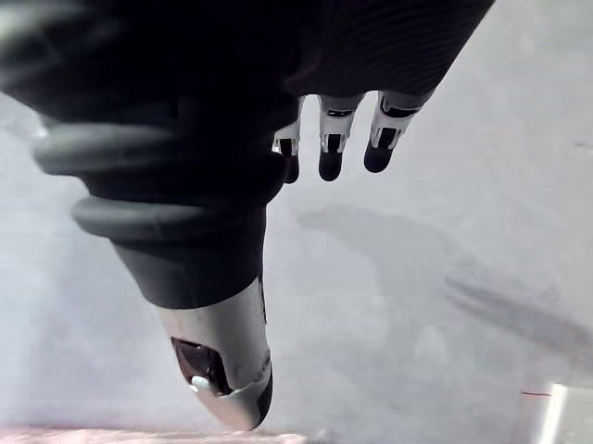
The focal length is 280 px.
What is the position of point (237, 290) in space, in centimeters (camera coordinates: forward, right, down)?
(6.4, -1.2, 1.3)

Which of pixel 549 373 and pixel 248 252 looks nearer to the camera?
pixel 248 252

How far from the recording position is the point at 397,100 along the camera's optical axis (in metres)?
0.11

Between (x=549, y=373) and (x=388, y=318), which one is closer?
(x=388, y=318)

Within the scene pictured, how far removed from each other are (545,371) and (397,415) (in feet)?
0.70

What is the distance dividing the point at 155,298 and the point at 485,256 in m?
0.35

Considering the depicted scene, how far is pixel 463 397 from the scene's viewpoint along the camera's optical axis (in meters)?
0.29

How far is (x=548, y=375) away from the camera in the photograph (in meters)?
0.33

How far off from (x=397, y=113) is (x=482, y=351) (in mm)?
296

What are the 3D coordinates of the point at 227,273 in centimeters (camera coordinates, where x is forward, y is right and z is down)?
(6.0, -1.3, 0.9)

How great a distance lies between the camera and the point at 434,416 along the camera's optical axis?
0.27m

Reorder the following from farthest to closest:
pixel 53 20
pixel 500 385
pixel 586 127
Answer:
1. pixel 586 127
2. pixel 500 385
3. pixel 53 20

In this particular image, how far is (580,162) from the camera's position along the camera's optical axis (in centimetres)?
37.5

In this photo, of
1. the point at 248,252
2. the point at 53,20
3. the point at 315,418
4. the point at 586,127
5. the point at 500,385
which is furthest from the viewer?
the point at 586,127

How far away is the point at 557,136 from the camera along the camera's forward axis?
36.2cm

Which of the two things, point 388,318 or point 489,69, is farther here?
point 489,69

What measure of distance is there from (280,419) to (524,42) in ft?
1.74

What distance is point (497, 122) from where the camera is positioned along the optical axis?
1.074ft

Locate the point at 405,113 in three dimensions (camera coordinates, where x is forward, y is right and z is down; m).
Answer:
(0.124, 0.052, -0.053)

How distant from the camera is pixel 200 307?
0.202 feet

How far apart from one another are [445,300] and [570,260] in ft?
0.71

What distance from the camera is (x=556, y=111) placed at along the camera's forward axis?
1.203 feet
